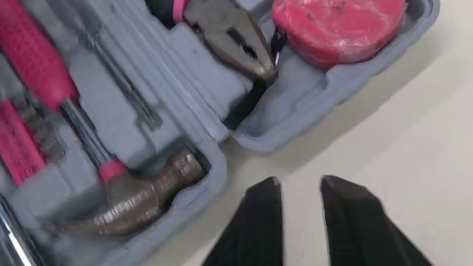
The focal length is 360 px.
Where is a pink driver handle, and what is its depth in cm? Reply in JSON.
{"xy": [29, 49], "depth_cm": 18.2}
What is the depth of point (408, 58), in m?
0.18
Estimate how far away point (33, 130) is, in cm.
17.6
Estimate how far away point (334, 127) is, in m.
0.18
